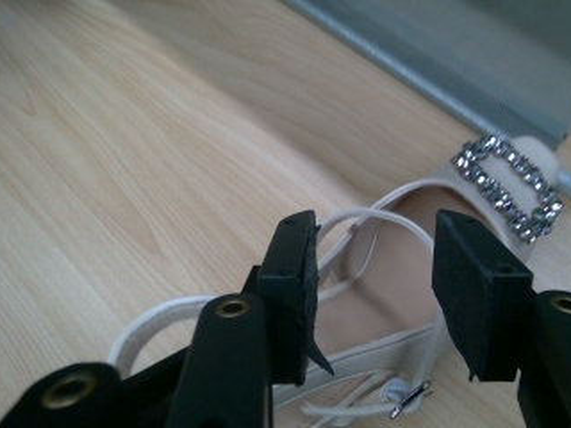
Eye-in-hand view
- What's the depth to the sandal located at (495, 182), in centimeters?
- 19.1 centimeters
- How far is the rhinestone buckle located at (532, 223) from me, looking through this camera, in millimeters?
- 184 millimeters
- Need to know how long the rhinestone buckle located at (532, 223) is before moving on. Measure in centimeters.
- 5.7 centimeters
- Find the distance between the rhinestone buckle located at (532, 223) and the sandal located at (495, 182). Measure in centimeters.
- 2.6 centimeters
